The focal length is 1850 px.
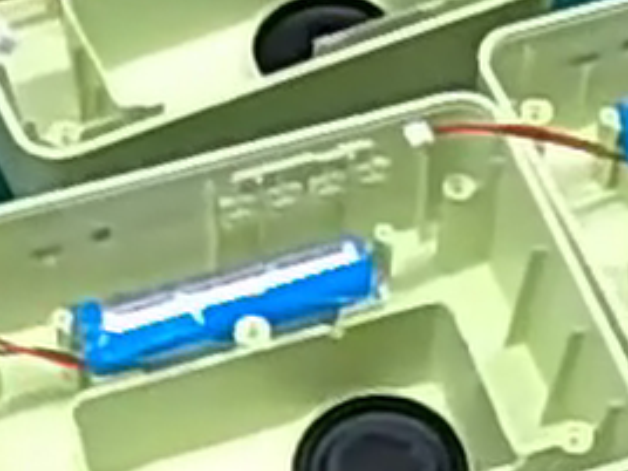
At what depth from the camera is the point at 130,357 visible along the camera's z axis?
420mm

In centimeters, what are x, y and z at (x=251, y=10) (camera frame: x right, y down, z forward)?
(-1.6, -6.0, 49.3)

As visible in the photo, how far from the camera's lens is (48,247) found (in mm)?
421

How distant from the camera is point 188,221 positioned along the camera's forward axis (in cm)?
43.1

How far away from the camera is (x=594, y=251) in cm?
45.2

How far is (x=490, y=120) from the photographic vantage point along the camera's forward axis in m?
0.423

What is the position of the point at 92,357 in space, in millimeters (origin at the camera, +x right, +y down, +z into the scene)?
(-49, 27, 416)

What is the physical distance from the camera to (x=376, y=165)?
0.432 meters

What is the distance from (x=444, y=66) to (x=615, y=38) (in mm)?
44

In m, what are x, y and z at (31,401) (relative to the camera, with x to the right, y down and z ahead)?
(-0.065, 0.039, 0.435)

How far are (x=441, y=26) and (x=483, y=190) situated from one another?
0.147 feet

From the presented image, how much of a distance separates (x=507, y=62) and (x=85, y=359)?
4.78 inches

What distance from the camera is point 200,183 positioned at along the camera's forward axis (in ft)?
1.389

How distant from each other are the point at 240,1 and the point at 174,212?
87mm

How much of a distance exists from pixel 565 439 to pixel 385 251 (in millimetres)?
67

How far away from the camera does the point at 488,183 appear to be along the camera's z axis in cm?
43.4

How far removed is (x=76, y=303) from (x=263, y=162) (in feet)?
0.175

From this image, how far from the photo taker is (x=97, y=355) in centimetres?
41.7
